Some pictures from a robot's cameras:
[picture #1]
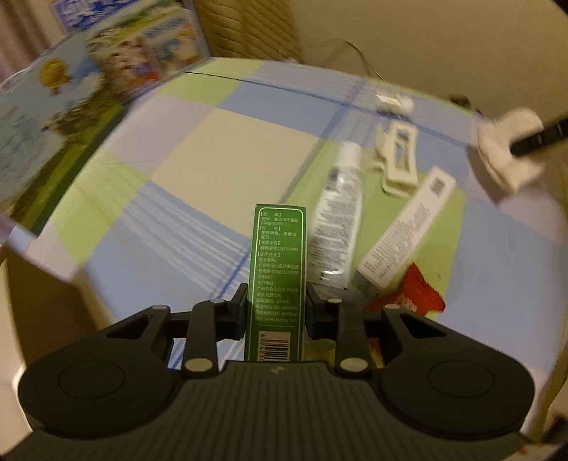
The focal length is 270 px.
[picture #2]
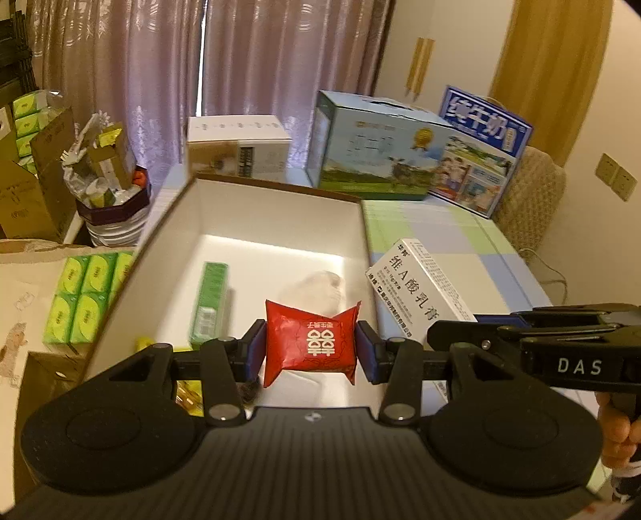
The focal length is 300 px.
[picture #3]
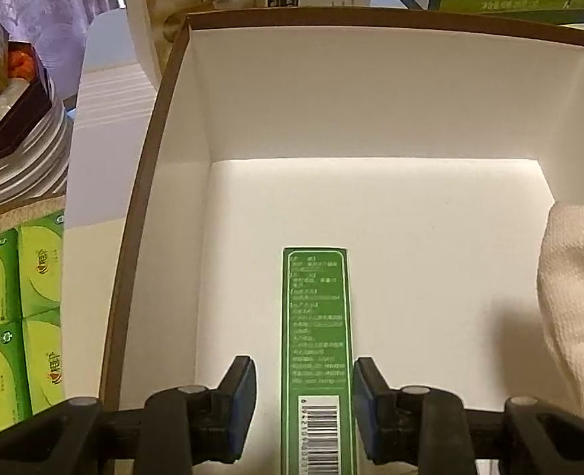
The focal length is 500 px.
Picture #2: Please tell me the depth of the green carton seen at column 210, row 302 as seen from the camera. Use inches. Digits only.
11.9
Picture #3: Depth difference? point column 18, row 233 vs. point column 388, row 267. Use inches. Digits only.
9.1
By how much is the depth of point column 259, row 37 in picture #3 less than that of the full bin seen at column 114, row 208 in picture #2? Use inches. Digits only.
21.5
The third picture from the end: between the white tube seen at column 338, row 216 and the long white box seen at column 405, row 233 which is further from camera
white tube
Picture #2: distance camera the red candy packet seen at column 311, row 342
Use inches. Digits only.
5.4
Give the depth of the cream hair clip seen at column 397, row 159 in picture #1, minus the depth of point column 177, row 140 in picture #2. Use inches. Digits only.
-42.2
